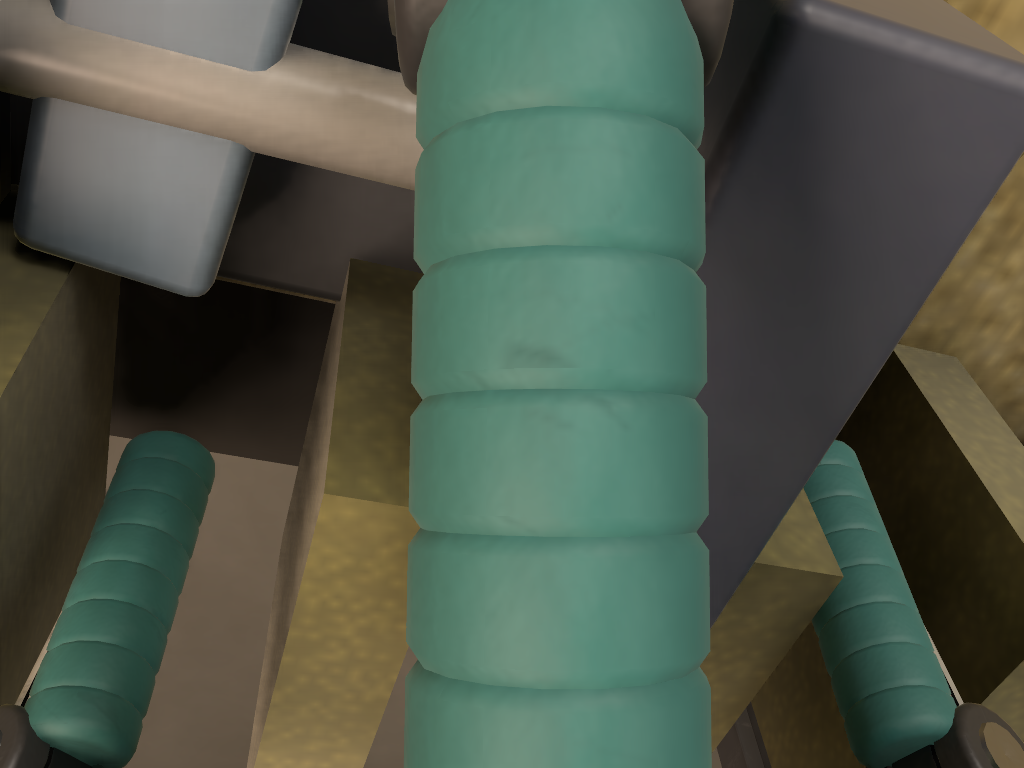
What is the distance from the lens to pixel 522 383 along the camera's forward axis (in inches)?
1.55

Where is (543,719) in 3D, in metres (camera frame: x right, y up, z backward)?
(0.001, -0.013, -0.037)

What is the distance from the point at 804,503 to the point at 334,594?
67 mm

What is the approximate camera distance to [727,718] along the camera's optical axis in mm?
145

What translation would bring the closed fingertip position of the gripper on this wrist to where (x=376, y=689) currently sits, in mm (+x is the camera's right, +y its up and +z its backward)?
(-18, -53, -3)

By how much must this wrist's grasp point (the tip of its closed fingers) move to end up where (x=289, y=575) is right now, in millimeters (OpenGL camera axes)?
(-33, -40, -19)

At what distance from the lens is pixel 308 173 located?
144 mm

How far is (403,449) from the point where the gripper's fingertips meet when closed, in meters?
0.024

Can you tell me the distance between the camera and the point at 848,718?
0.396 ft

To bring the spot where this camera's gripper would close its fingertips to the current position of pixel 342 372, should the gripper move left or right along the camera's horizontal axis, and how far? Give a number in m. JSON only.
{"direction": "left", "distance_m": 0.022}

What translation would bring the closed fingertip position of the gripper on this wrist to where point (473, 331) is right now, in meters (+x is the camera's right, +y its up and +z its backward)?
(0.000, -0.008, 0.091)

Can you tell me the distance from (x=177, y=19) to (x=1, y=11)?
0.019 meters

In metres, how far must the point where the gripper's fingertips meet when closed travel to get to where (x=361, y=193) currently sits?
0.033

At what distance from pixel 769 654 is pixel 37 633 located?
0.378 feet

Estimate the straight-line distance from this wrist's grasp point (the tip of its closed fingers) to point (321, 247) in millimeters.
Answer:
38

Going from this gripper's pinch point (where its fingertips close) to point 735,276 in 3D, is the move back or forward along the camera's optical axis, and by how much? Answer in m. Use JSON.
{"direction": "back", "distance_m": 0.052}

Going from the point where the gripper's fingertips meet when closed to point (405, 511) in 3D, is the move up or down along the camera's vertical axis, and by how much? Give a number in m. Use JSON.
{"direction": "down", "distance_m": 0.025}

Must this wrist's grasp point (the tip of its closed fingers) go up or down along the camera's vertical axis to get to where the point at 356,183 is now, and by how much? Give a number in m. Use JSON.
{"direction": "up", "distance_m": 0.021}

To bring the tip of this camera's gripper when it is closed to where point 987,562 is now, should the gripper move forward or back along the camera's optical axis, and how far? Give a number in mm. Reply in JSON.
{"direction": "forward", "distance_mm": 22}

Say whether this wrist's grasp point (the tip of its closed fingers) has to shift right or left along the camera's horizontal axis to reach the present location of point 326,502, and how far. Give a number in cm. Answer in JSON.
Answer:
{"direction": "left", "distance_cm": 2.0}
